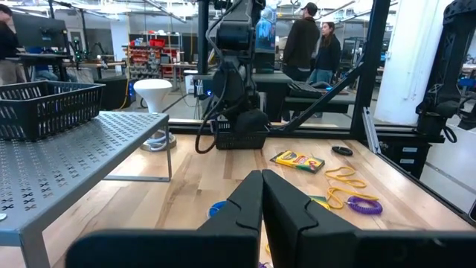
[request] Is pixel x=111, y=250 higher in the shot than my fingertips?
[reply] no
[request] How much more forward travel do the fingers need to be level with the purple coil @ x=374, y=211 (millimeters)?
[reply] 241 mm
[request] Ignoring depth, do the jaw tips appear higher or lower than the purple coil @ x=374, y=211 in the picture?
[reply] higher
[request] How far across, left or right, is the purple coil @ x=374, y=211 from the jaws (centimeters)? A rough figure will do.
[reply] 22 cm to the right
